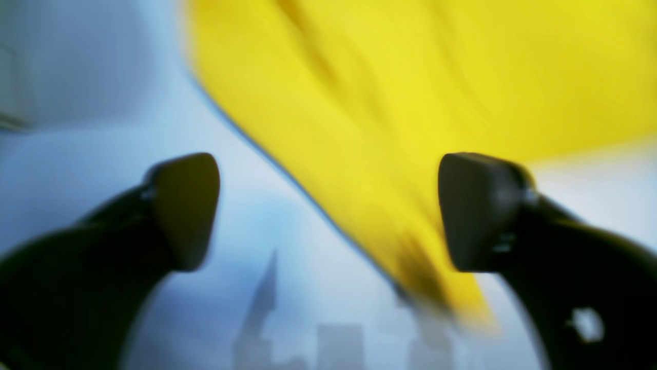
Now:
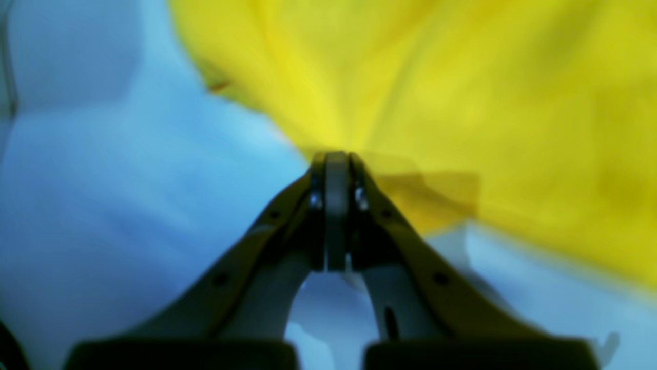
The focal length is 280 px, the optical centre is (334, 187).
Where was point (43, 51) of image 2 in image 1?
[92, 84]
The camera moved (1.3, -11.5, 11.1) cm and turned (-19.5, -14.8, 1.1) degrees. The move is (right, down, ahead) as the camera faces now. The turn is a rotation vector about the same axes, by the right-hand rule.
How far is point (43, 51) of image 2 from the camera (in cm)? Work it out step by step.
Match in image 1: (92, 84)
Lens distortion: too large to triangulate
Estimated depth ≈ 18.3 cm
